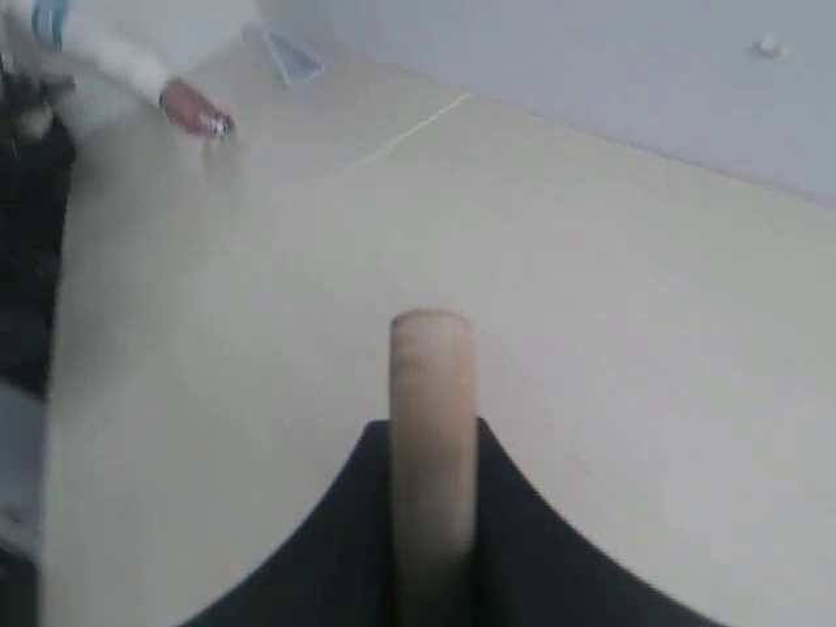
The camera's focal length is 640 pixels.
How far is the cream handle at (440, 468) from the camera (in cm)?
8.7
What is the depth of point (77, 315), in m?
0.993
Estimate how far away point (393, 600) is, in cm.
8.8
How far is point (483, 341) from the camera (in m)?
0.539
